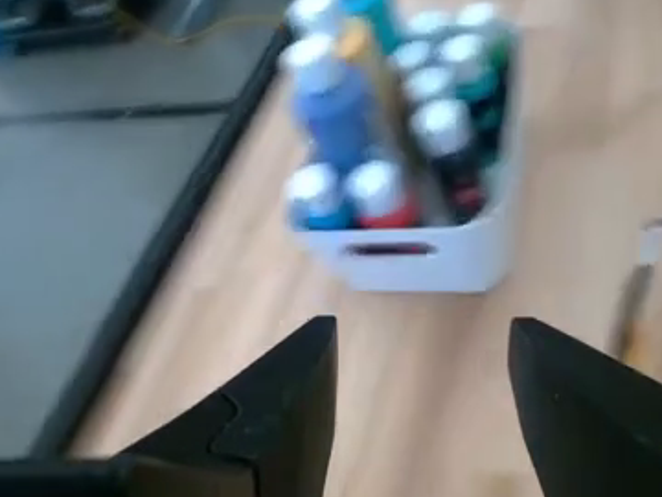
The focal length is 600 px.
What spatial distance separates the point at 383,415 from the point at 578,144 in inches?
9.60

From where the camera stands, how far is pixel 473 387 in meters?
0.36

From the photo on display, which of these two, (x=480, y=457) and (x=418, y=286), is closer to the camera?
(x=480, y=457)

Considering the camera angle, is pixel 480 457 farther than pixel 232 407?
Yes

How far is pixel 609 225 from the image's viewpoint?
38.3 cm

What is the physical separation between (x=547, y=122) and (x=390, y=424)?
0.861 ft

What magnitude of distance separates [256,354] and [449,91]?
0.746ft

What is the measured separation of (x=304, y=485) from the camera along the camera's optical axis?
0.08 m

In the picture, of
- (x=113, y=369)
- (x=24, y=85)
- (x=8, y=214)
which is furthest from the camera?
(x=24, y=85)

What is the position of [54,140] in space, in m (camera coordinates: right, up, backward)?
(-1.159, 0.453, -2.578)

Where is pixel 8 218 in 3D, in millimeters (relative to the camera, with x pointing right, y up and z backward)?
(-1231, 116, -2359)

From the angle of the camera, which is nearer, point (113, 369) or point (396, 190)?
point (396, 190)

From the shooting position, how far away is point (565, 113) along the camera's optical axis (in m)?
0.45

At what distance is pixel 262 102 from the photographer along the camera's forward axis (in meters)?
0.62

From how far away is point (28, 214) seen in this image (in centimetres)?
232.6

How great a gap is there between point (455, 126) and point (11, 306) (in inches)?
80.10

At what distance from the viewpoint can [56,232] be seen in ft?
7.15

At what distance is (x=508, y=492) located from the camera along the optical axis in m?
0.32

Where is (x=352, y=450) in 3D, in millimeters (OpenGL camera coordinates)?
(14, -123, -365)

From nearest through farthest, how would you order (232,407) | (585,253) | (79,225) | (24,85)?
1. (232,407)
2. (585,253)
3. (79,225)
4. (24,85)

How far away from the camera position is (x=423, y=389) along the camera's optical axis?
37.0 cm

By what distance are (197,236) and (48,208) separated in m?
1.99

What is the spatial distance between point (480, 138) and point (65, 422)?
366 mm
